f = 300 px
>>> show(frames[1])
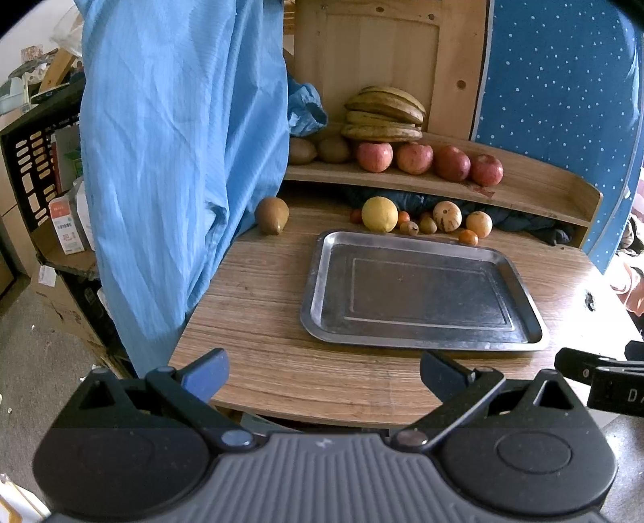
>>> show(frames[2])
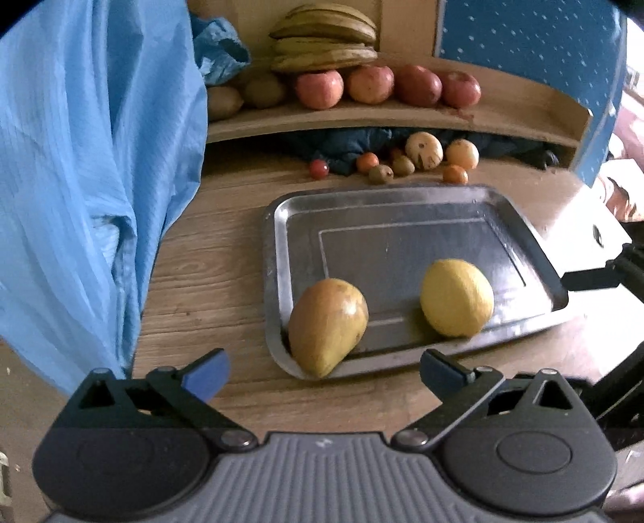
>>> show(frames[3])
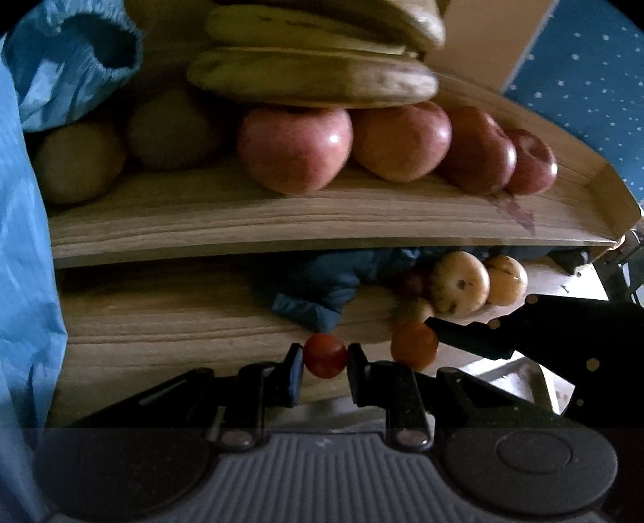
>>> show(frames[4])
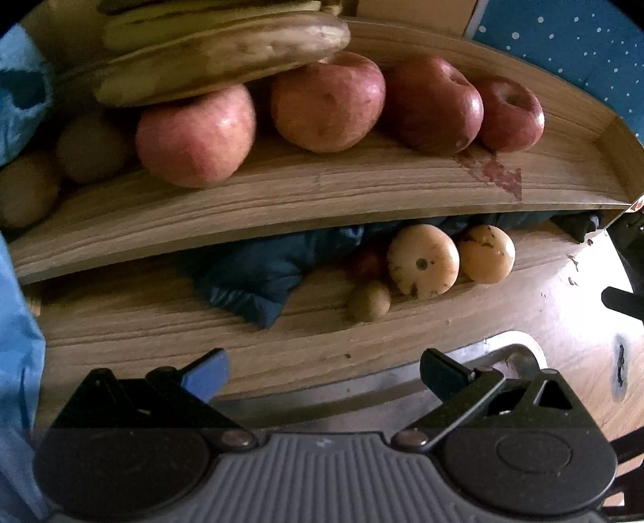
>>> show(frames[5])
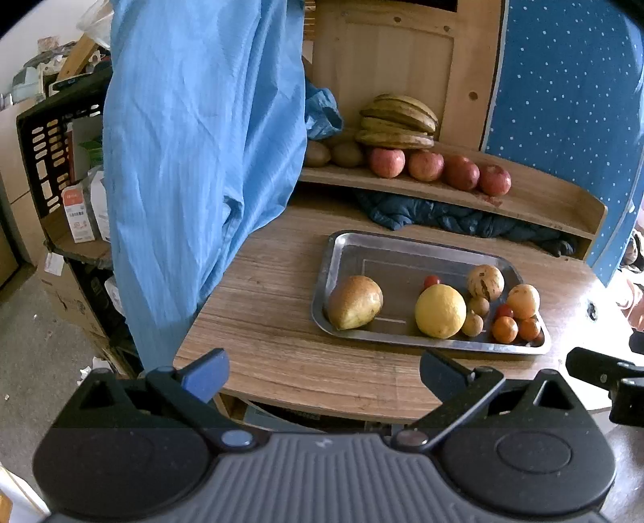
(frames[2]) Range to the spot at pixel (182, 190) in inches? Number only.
13.0
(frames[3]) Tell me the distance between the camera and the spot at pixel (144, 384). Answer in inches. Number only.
6.1
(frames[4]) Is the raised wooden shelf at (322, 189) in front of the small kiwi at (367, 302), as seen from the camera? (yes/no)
yes
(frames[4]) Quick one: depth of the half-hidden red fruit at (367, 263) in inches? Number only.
7.8
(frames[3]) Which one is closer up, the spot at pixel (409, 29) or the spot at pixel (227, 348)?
spot at pixel (409, 29)
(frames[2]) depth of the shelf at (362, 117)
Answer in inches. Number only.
13.1
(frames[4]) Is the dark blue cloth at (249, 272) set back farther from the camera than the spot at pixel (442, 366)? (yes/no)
yes
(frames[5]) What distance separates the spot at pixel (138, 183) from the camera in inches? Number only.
9.9
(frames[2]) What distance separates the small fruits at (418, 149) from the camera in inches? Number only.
13.6
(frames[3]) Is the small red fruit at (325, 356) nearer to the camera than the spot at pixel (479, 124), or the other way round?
small red fruit at (325, 356)
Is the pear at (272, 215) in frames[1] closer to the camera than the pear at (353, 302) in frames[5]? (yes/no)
no
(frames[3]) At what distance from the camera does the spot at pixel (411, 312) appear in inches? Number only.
8.2
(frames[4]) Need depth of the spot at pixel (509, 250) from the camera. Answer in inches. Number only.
7.6
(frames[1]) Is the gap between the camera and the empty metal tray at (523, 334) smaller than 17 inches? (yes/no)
yes
